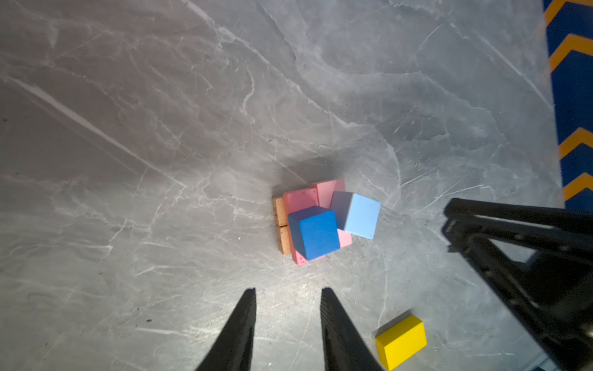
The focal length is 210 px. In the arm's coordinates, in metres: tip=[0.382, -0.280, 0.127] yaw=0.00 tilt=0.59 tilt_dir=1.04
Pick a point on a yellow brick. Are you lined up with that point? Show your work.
Yellow brick: pixel (401, 340)
Where the gripper would land: (249, 242)
Offset right in the image ≈ 0.174 m
Offset up in the image ≈ -0.116 m
Image right, in the arm's axes = (cos(yaw), sin(yaw)) = (cos(0.00), sin(0.00)) = (1.000, 0.000)
Image up, in the arm's axes = (-sin(yaw), cos(yaw)) = (0.000, 1.000)
Move = offset right × image right + offset up × image up = 0.174 × (1.000, 0.000) + (-0.116) × (0.000, 1.000) = (0.174, -0.116) m
New position = tip + move = (0.382, -0.280) + (0.174, -0.116) = (0.556, -0.396) m
Distance to move = √(0.174² + (-0.116)²) = 0.209 m
Lined up (within 0.02 m)? 0.209 ≥ 0.02, so no
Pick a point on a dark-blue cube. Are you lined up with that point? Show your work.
Dark-blue cube: pixel (316, 232)
Where the gripper would land: (249, 242)
Offset right in the image ≈ 0.040 m
Offset up in the image ≈ 0.017 m
Image right, in the arm's axes = (cos(yaw), sin(yaw)) = (cos(0.00), sin(0.00)) = (1.000, 0.000)
Image up, in the arm's axes = (-sin(yaw), cos(yaw)) = (0.000, 1.000)
Move = offset right × image right + offset up × image up = 0.040 × (1.000, 0.000) + 0.017 × (0.000, 1.000) = (0.040, 0.017) m
New position = tip + move = (0.382, -0.280) + (0.040, 0.017) = (0.422, -0.263) m
Distance to move = √(0.040² + 0.017²) = 0.043 m
Lined up (within 0.02 m)? 0.043 ≥ 0.02, so no
